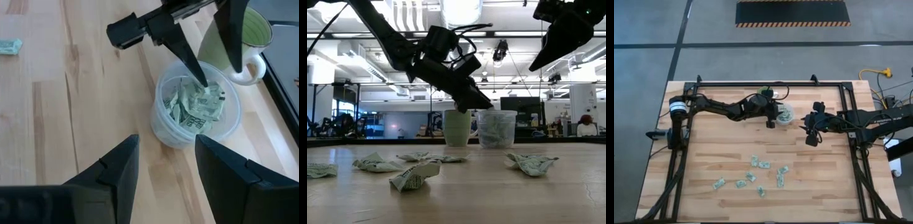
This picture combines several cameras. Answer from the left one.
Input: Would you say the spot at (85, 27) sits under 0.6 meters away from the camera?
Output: yes
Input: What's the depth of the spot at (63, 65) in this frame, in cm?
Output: approximately 30 centimeters
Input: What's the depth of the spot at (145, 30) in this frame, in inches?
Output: approximately 8 inches
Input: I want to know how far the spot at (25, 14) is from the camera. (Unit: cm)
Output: approximately 32 centimeters
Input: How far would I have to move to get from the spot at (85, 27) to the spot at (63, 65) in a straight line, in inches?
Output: approximately 3 inches
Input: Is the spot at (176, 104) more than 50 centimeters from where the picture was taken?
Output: no
